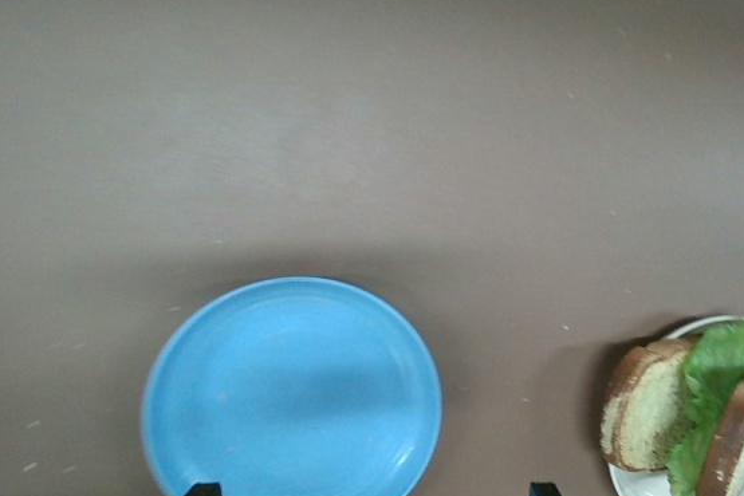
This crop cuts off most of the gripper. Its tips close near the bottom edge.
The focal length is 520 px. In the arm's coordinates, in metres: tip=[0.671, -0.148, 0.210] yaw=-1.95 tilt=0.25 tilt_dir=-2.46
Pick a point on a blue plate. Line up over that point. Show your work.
Blue plate: pixel (294, 394)
Spot straight below the gripper: (331, 326)
Offset right in the picture ≈ -0.029 m
Offset up in the picture ≈ -0.049 m
Picture right, in the arm's axes = (cos(yaw), sin(yaw)) = (cos(-1.95), sin(-1.95)) = (-0.370, -0.929)
Picture up, in the arm's axes = (-sin(yaw), cos(yaw)) = (0.929, -0.370)
Move = offset right × picture right + offset up × picture up = -0.029 × (-0.370, -0.929) + (-0.049) × (0.929, -0.370) = (-0.035, 0.045) m
New position = tip + move = (0.671, -0.148) + (-0.035, 0.045) = (0.636, -0.103) m
Length of the move = √((-0.035)² + 0.045²) = 0.057 m
Lined up before the move (within 0.02 m)? 0.057 ≥ 0.02, so no
